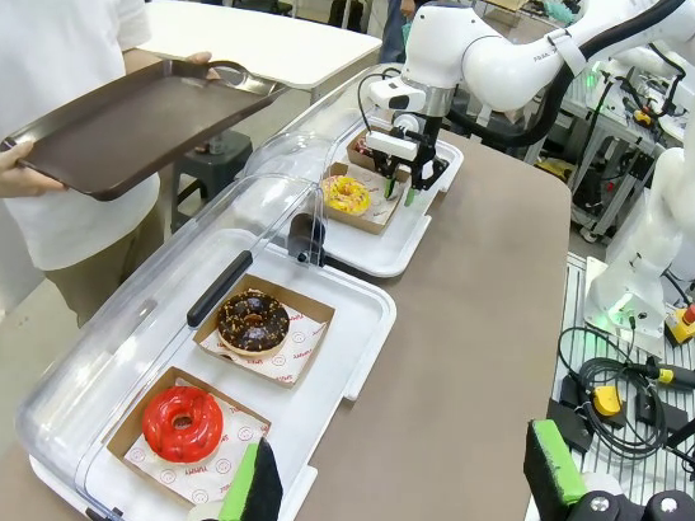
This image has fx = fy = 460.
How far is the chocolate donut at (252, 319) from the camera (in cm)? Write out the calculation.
Actual size ≈ 9.1 cm
Edge pixels: (217, 322), (289, 322)
Size in the image = 289 - 217 = 72 px
Distance from the camera = focal length · actual size / size in the image = 460 · 9.1 / 72 = 58.1 cm
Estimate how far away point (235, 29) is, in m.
1.38
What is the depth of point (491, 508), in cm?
50.5
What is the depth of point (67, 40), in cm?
50.9
